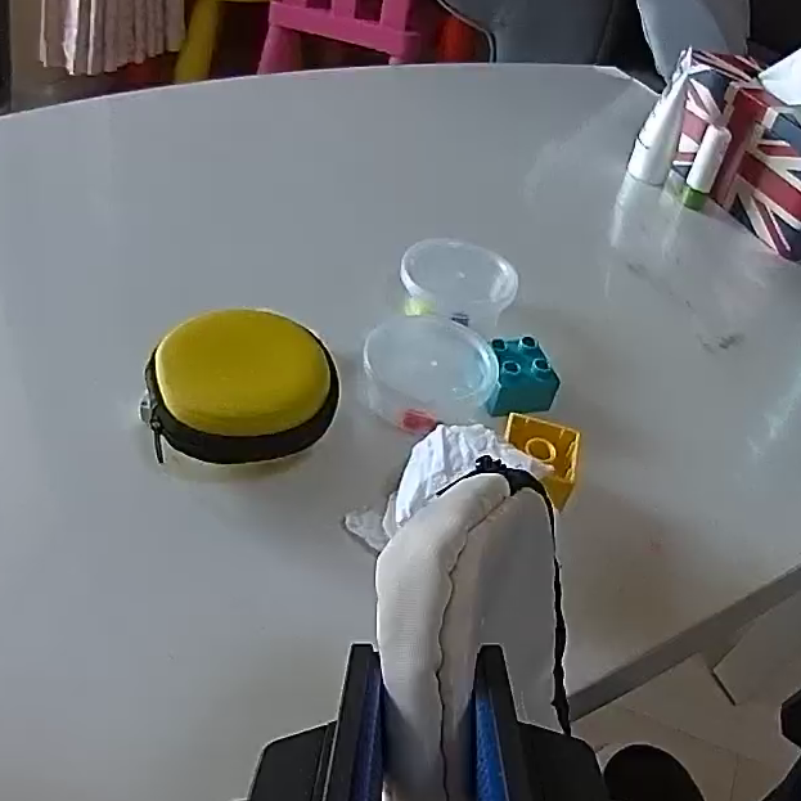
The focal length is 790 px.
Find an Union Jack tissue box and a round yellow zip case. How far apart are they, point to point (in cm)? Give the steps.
Union Jack tissue box: pixel (799, 180), depth: about 49.4 cm
Round yellow zip case: pixel (234, 383), depth: about 29.9 cm
Offset across the image: about 38.5 cm
Depth offset = 49.4 - 29.9 = 19.5 cm
Distance = sqrt(offset across the image^2 + depth offset^2) = sqrt(38.5^2 + 19.5^2) = 43.2 cm
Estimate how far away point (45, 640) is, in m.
0.255
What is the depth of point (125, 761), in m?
0.235
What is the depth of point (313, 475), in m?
0.325
